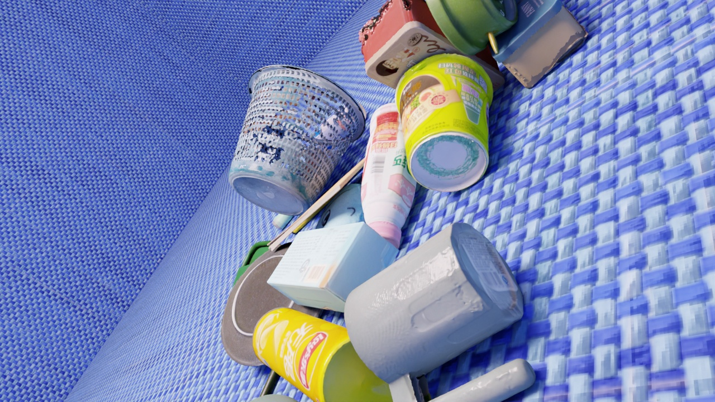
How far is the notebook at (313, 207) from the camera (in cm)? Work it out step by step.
Edge pixels: (270, 250), (363, 164)
Physical size ~ 18.7 cm
Size in pixels = sqrt((363 - 270)**2 + (250 - 164)**2) = 127 px
Focal length ~ 510 px
Depth = focal length * physical size / size in pixels = 510 * 18.7 / 127 = 75.1 cm
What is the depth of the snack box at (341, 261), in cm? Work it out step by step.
Edge pixels: (364, 223), (298, 304)
Physical size ~ 11.1 cm
Size in pixels = sqrt((364 - 298)**2 + (304 - 223)**2) = 104 px
Depth = focal length * physical size / size in pixels = 510 * 11.1 / 104 = 54.4 cm
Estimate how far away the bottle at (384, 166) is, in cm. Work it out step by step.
Edge pixels: (395, 103), (377, 233)
Physical size ~ 15.8 cm
Size in pixels = sqrt((395 - 377)**2 + (233 - 103)**2) = 131 px
Depth = focal length * physical size / size in pixels = 510 * 15.8 / 131 = 61.5 cm
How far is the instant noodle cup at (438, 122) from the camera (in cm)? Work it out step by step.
Edge pixels: (443, 53), (443, 192)
Physical size ~ 14.8 cm
Size in pixels = 192 - 53 = 139 px
Depth = focal length * physical size / size in pixels = 510 * 14.8 / 139 = 54.3 cm
